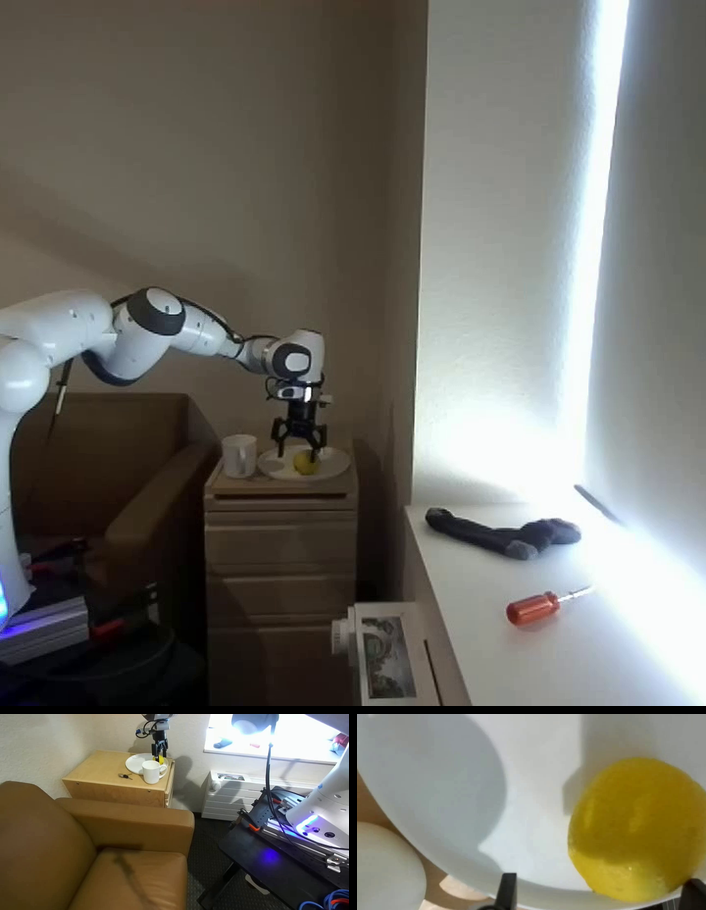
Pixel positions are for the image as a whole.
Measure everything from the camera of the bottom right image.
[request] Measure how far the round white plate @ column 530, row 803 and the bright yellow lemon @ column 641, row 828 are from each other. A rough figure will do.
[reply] 7 cm
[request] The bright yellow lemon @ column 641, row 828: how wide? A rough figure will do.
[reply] 7 cm
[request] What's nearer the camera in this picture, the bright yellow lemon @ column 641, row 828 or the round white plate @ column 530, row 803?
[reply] The bright yellow lemon
